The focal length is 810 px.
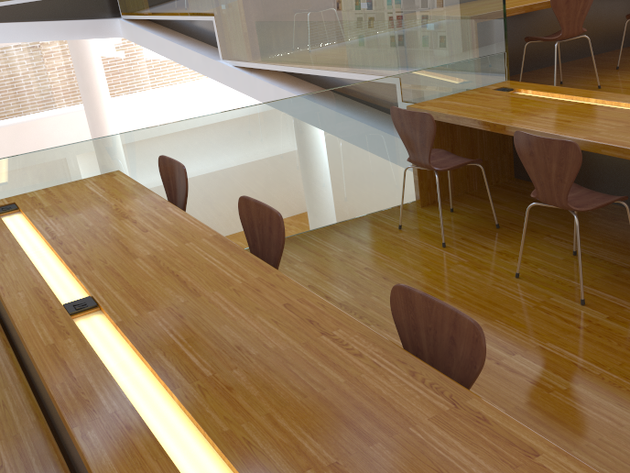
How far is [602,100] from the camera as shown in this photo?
413 centimetres

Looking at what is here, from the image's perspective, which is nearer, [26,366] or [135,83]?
[26,366]

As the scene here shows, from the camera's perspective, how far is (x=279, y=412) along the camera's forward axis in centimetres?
177

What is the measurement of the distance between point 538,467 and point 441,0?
428 cm

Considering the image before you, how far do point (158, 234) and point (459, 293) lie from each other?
1.37 metres

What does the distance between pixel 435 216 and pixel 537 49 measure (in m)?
2.45

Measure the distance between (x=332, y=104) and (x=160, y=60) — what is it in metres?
11.4

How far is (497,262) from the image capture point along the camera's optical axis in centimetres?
388

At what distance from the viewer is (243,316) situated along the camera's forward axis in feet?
7.45

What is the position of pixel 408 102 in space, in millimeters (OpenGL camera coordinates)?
(547, 778, -4725)

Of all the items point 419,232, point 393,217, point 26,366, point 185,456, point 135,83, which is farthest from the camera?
point 135,83

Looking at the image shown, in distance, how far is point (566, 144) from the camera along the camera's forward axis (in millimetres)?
3169

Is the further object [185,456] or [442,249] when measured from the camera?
[442,249]

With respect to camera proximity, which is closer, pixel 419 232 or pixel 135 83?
pixel 419 232

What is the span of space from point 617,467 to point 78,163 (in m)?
2.89

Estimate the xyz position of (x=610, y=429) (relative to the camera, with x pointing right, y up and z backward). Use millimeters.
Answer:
(938, -612, -2512)

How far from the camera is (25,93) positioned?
14.3 metres

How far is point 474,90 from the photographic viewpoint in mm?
4797

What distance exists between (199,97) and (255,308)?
44.8 feet

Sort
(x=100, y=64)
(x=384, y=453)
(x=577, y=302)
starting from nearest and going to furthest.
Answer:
(x=384, y=453)
(x=577, y=302)
(x=100, y=64)

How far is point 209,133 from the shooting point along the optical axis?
4.30 metres

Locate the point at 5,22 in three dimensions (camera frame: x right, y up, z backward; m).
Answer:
(-3.60, 2.49, -9.80)

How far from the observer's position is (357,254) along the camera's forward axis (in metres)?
4.25
